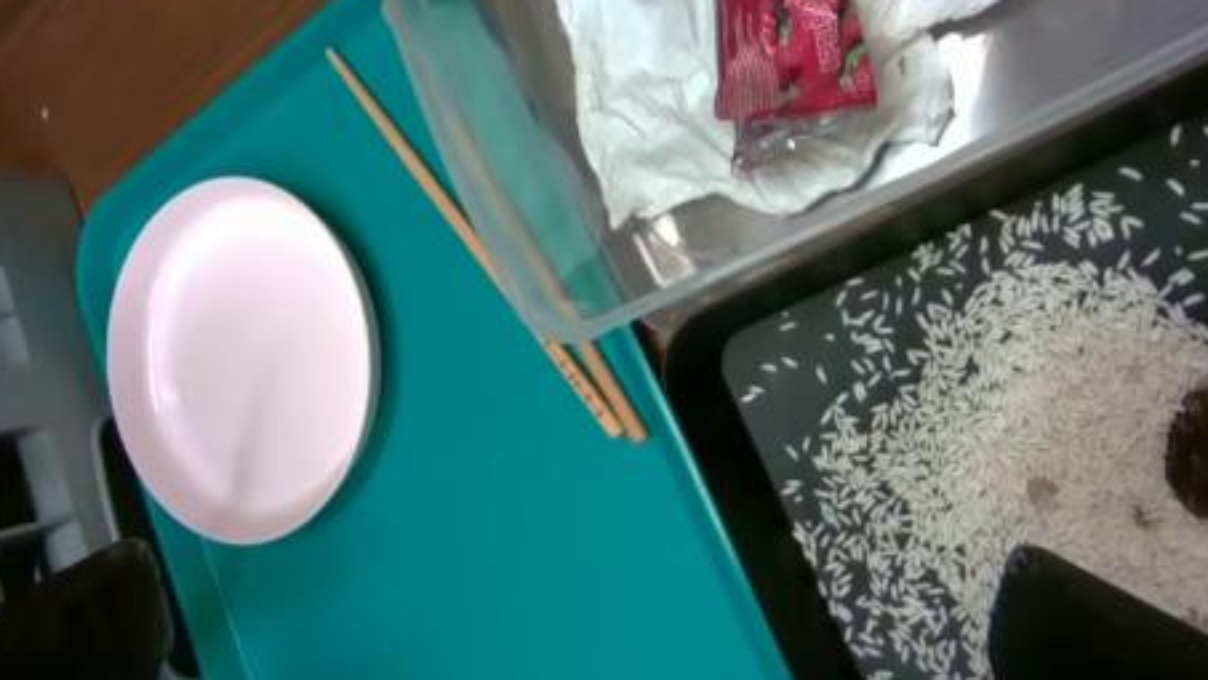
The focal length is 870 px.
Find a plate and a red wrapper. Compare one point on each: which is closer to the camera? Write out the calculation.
Plate: at (241, 318), depth ≈ 46.3 cm
Red wrapper: at (798, 68), depth ≈ 28.7 cm
Depths: 28.7 < 46.3
Closer: red wrapper
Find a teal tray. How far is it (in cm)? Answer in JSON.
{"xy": [502, 609], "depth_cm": 39.0}
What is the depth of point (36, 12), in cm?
54.9
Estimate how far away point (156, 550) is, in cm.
47.2
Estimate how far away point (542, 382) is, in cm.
38.3
